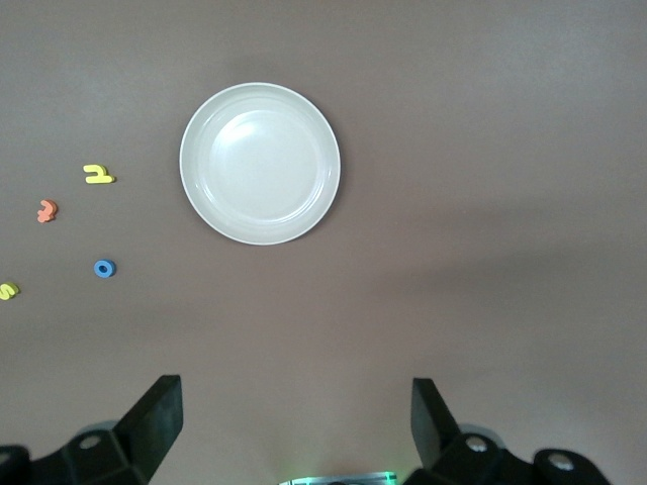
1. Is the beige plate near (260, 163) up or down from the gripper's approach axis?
Up.
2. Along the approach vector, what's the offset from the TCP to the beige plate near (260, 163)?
35.5 centimeters.
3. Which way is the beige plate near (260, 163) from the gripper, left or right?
Left.
